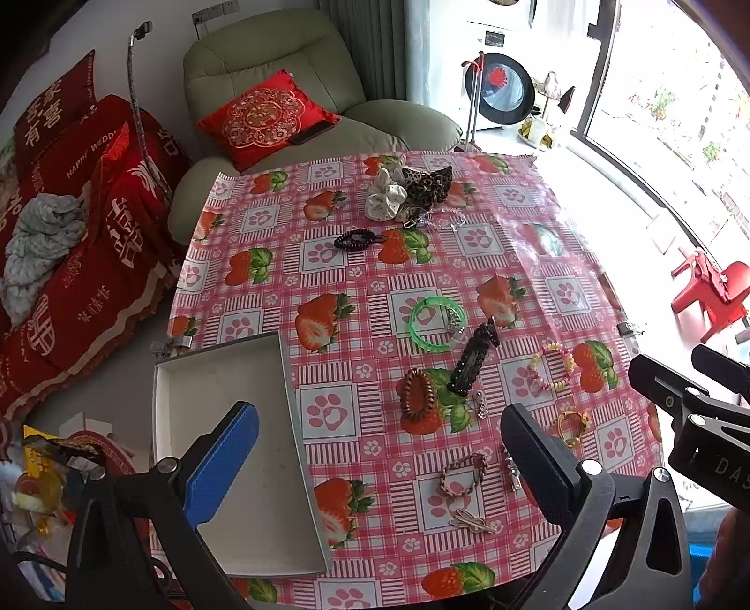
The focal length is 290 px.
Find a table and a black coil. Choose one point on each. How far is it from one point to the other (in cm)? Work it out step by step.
Table: pixel (538, 262), depth ≈ 44.6 cm
Black coil: pixel (356, 240), depth ≈ 46.4 cm
Gap across the image ≈ 31.7 cm
Depth gap = 46.4 − 44.6 = 1.8 cm
Distance = √(gap across the image² + depth gap²) = √(31.7² + 1.8²) = 31.8 cm
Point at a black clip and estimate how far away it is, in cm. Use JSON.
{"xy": [472, 360], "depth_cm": 36.2}
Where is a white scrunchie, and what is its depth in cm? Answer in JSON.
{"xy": [385, 200], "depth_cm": 47.4}
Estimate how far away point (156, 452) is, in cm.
28.4
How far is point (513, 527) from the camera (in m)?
0.261
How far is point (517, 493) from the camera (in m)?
0.282
